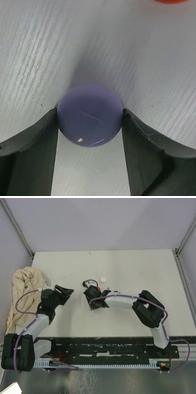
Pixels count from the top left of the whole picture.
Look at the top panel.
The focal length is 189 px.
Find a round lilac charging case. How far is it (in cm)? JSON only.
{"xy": [89, 110], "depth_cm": 13.0}
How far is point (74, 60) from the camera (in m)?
0.139
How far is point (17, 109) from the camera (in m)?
0.151
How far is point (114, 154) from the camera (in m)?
0.163
